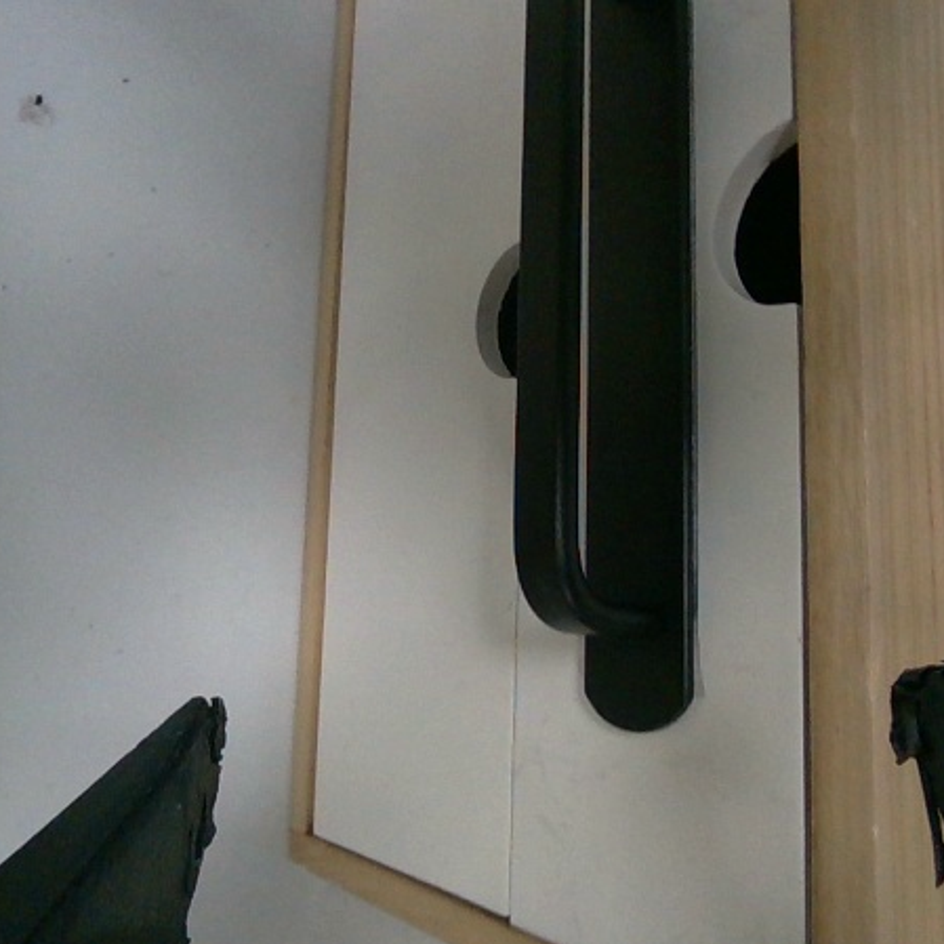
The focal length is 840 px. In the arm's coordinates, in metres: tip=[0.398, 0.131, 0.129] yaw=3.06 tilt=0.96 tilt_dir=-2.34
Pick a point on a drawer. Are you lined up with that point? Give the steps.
Drawer: pixel (745, 463)
Going straight down, the gripper lands at: (23, 662)
Offset right in the picture: about 0.082 m
Offset up in the picture: about 0.045 m
Picture right, in the arm's axes = (cos(yaw), sin(yaw)) = (cos(3.06), sin(3.06)) = (-0.997, 0.082)
Picture up, in the arm's axes = (-sin(yaw), cos(yaw)) = (-0.082, -0.997)
Move = offset right * picture right + offset up * picture up = 0.082 * (-0.997, 0.082) + 0.045 * (-0.082, -0.997) = (-0.085, -0.038) m
Target = tip + move = (0.398, 0.131) + (-0.085, -0.038) = (0.313, 0.093) m
Length of the move = sqrt((-0.085)^2 + (-0.038)^2) = 0.093 m
Lined up (within 0.02 m)? 0.093 >= 0.02, so no
